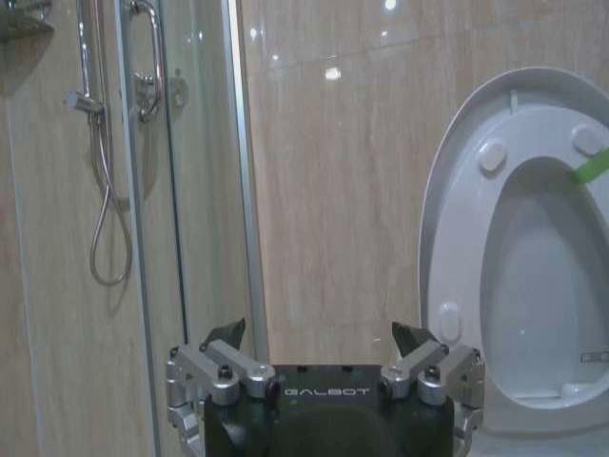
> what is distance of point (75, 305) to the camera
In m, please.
Its depth is about 1.044 metres.
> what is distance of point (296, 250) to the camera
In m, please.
Its depth is about 0.934 metres.
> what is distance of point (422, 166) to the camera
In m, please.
Its depth is about 0.878 metres.
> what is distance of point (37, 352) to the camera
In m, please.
Its depth is about 1.073 metres.
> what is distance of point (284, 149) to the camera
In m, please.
Its depth is about 0.950 metres.
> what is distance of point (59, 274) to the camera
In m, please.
Its depth is about 1.051 metres.
